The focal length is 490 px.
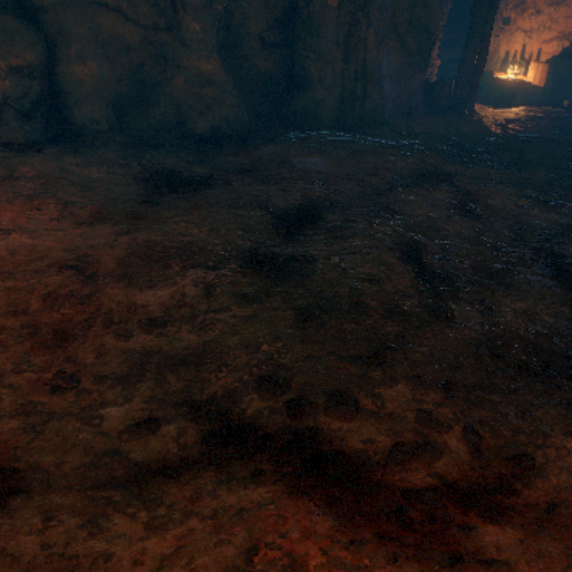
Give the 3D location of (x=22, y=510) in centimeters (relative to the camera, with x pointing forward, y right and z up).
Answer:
(212, -113, -98)

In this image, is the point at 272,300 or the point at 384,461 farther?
the point at 272,300

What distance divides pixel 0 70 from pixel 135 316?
202 inches

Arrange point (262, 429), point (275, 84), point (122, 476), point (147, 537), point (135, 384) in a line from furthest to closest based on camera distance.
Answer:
point (275, 84) → point (135, 384) → point (262, 429) → point (122, 476) → point (147, 537)

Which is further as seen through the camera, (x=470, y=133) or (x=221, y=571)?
(x=470, y=133)

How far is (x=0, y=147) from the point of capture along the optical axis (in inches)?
268

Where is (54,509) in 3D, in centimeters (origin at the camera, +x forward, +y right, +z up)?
(211, -99, -97)

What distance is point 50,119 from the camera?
8.00 m

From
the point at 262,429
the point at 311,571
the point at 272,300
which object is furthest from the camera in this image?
the point at 272,300

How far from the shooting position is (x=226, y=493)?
2.21 m

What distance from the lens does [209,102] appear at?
8.65 m

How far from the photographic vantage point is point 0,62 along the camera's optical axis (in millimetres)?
7070

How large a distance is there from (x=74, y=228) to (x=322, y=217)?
2.42 meters

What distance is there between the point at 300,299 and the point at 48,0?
6.72 m

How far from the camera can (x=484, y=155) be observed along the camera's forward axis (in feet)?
29.4

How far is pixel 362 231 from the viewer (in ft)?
16.4

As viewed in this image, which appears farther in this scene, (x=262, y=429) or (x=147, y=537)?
(x=262, y=429)

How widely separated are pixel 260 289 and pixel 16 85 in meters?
5.45

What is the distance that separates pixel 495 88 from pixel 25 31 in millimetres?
12838

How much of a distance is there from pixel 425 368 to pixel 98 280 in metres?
2.56

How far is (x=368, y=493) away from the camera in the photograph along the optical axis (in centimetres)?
227

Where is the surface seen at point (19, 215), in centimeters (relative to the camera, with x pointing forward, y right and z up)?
(504, -246, 60)

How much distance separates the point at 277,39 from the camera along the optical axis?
10101mm
